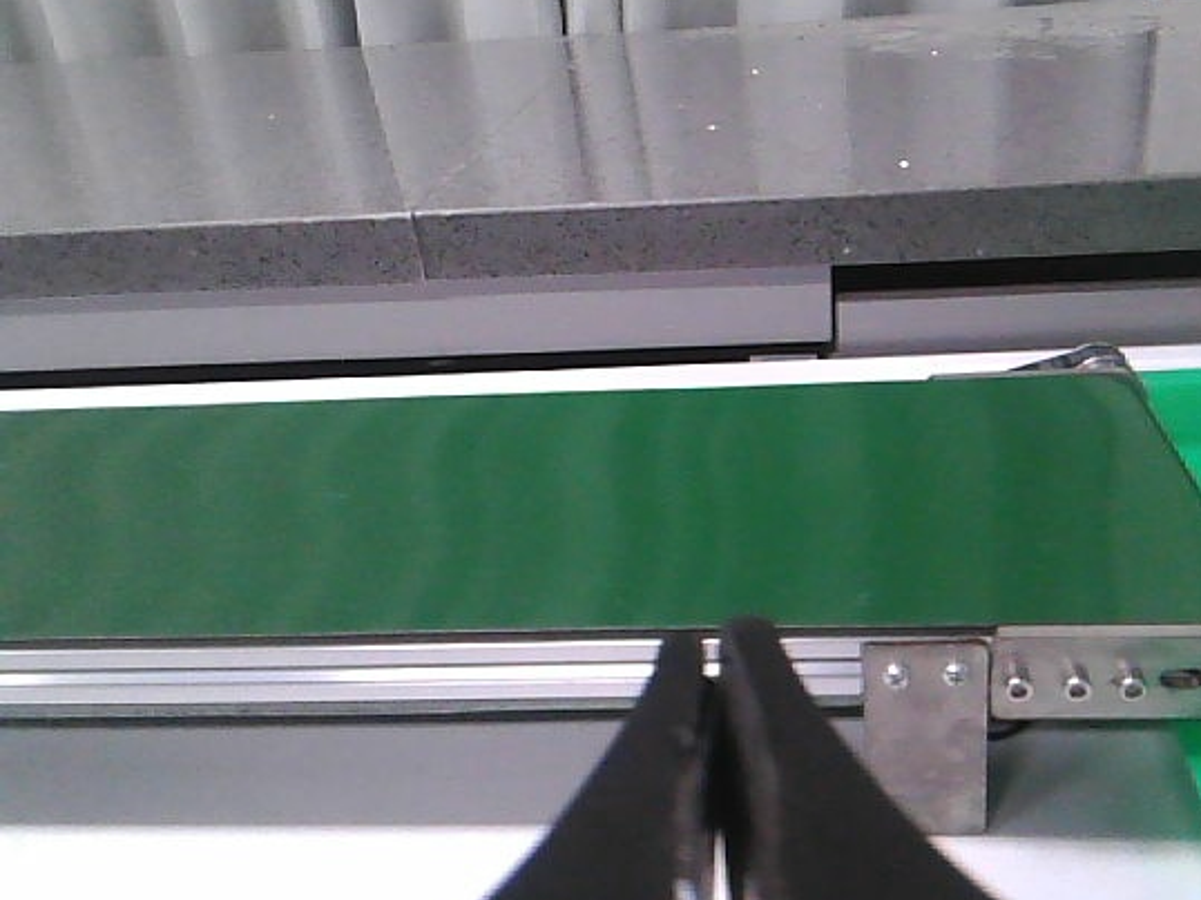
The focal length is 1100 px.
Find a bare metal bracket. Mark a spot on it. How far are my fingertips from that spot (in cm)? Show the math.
Where the fingertips would meet: pixel (735, 711), depth: about 11.7 cm
Bare metal bracket: pixel (927, 738), depth: about 30.6 cm
Forward = object depth - fingertip depth = 30.6 - 11.7 = 18.9 cm
Right of the fingertips: about 5.8 cm
Down from the fingertips: about 5.9 cm
Distance = sqrt(forward^2 + right^2 + down^2) = sqrt(18.9^2 + 5.8^2 + 5.9^2) = 20.6 cm
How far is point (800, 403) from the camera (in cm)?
41.6
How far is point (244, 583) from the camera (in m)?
0.337
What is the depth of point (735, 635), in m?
0.111
